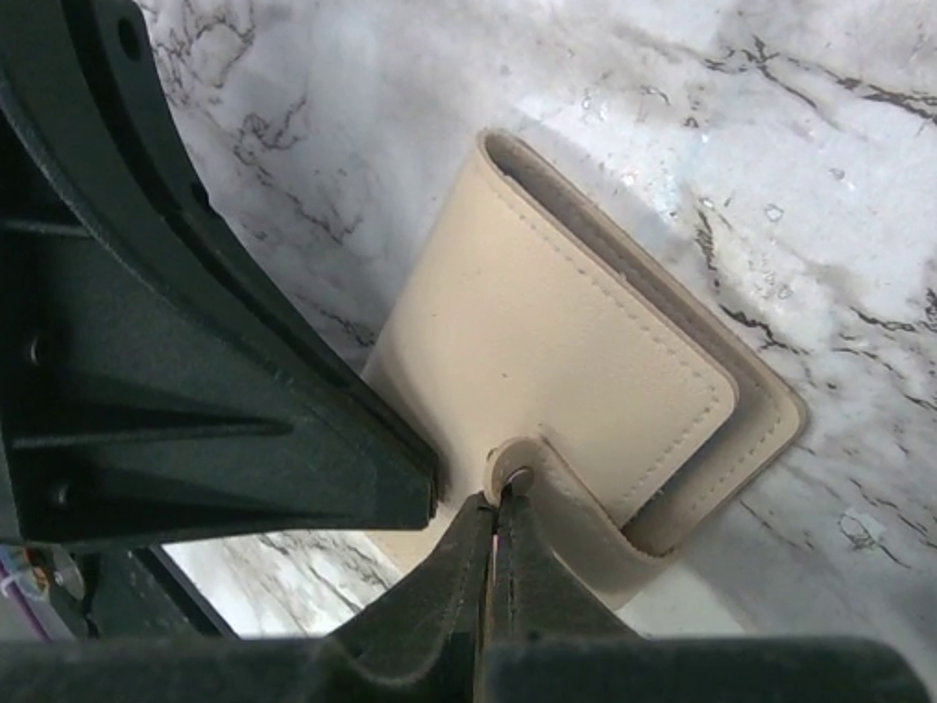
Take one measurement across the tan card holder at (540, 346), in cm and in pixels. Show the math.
Physical size: about 7.7 cm
Edges: (402, 296), (672, 549)
Apparent size = sqrt((672 - 402)^2 + (549 - 296)^2) = 370 px
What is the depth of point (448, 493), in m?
0.17
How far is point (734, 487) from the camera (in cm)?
13.5
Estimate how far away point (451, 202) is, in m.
0.14
